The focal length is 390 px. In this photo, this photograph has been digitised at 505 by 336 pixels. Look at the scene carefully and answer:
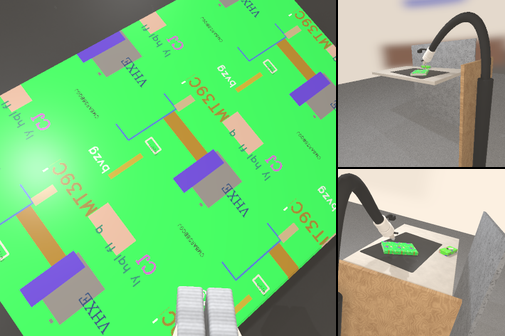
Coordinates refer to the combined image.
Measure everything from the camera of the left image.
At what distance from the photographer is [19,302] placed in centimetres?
15.7

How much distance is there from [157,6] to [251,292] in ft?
0.555

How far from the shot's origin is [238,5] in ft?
0.725

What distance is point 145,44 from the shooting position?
7.97 inches

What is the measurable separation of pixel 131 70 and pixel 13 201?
0.084m

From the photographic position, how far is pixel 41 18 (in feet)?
0.717

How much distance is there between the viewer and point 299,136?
203mm

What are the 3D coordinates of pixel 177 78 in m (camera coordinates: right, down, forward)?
(0.005, -0.046, 0.200)

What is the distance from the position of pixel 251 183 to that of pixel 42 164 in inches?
3.86

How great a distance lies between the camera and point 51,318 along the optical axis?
15.8cm

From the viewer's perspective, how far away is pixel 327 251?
0.210 m

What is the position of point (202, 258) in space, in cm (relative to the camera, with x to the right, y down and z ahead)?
(1.5, 4.1, 17.6)

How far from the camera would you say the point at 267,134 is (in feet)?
0.657
